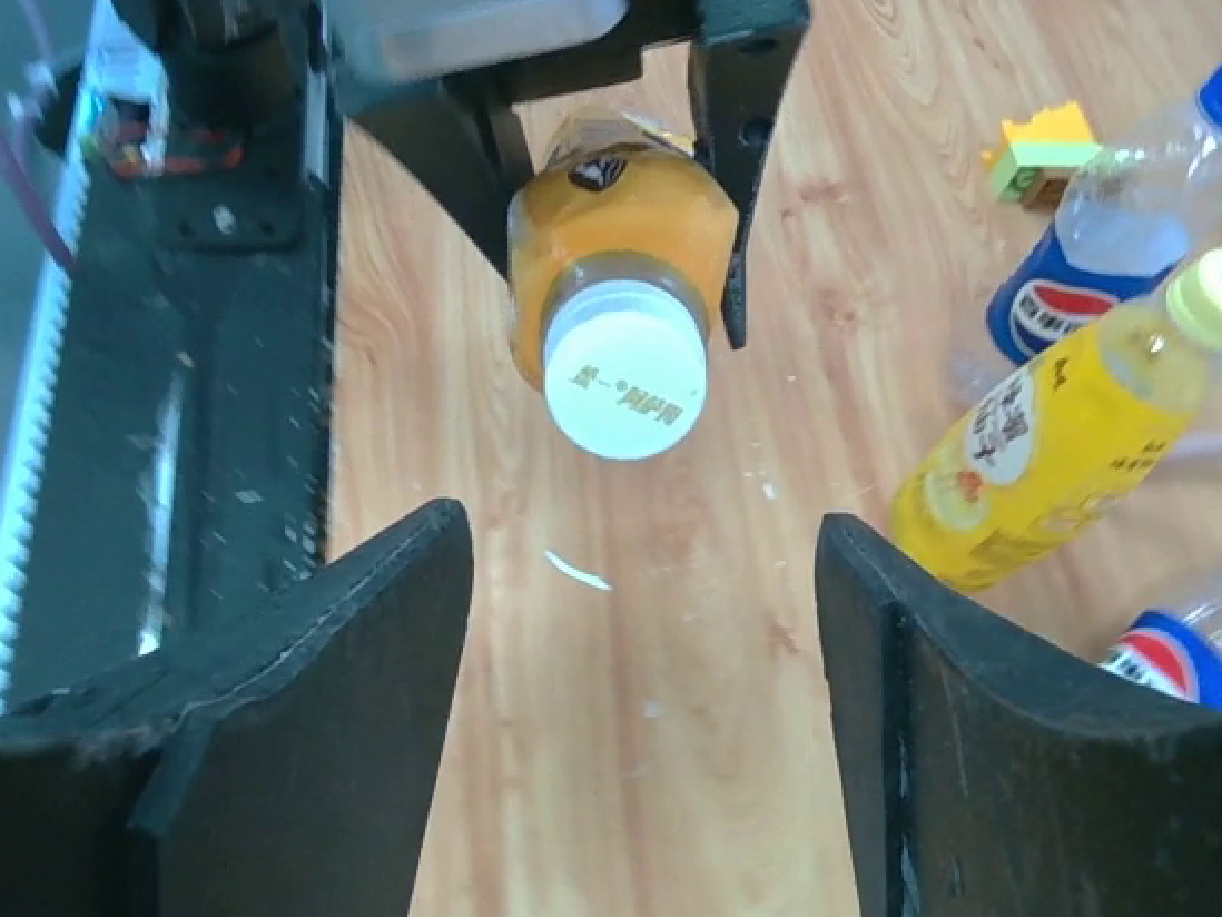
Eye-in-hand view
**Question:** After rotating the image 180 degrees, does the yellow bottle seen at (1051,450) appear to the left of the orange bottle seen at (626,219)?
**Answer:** yes

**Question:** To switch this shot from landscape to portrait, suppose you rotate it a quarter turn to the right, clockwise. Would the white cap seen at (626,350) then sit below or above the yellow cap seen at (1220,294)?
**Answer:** above

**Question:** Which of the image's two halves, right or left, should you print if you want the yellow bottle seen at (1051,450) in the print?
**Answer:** right

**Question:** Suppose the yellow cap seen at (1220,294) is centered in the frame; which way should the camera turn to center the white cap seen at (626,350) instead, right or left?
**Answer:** left

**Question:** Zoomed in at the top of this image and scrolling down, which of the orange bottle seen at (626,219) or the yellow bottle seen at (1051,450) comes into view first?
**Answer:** the orange bottle

